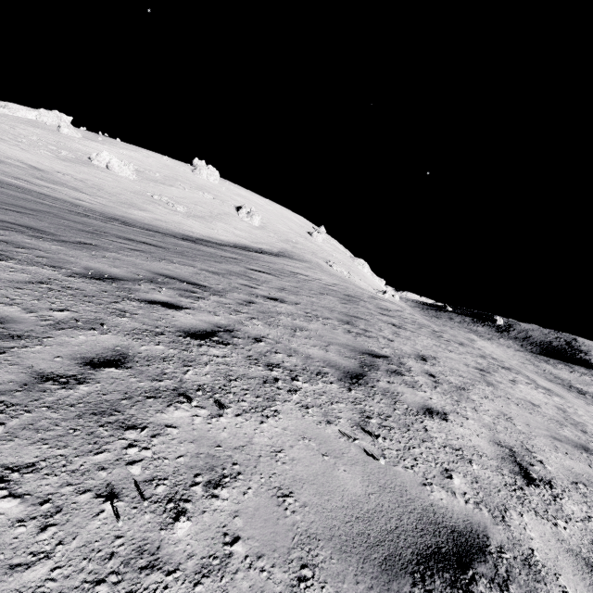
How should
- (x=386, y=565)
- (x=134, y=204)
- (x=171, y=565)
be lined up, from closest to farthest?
(x=171, y=565) < (x=386, y=565) < (x=134, y=204)

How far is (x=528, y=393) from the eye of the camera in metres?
9.42

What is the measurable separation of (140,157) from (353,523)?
257 ft

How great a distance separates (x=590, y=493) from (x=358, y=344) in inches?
149

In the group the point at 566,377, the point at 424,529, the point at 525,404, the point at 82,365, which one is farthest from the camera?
the point at 566,377

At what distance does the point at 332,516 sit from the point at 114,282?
4.43 meters

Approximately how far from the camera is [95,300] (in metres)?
3.66

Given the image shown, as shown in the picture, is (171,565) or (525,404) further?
(525,404)

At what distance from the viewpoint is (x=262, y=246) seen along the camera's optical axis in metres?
47.9

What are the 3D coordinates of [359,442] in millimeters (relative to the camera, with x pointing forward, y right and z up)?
(2682, 574, -1320)

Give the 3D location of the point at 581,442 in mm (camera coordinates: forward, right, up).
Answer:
(5922, 5691, -2915)

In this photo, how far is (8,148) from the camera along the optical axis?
36375mm

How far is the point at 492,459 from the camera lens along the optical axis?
11.1 feet

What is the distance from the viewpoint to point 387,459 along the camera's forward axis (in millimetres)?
2584

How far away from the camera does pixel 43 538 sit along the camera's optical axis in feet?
3.90

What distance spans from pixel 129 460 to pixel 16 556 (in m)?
0.57

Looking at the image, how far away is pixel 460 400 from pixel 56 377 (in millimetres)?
5633

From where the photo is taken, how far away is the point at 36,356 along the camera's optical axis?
7.36 feet

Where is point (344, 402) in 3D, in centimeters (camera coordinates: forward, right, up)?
(335, 54, -120)

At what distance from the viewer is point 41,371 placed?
2104mm

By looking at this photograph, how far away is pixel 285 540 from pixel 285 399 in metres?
1.42

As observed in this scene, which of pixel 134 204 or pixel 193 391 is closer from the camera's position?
pixel 193 391

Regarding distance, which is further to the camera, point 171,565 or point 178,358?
point 178,358
